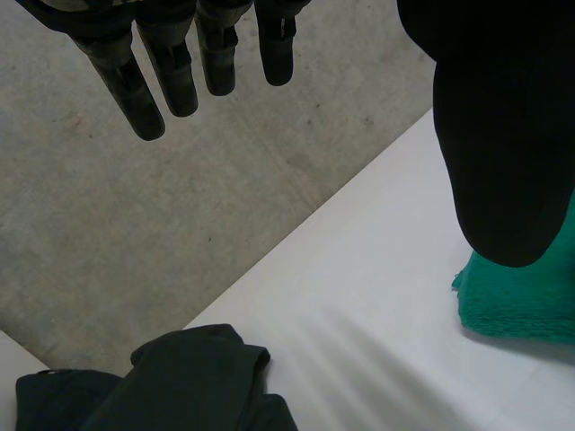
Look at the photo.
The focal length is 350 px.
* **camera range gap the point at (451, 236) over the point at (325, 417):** 8.3 cm.
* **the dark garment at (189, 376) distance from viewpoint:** 37.4 cm.
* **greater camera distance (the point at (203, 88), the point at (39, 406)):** The point at (203, 88).
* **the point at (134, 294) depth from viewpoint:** 65.8 cm.
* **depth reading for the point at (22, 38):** 56.0 cm.
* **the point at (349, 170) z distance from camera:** 77.1 cm.
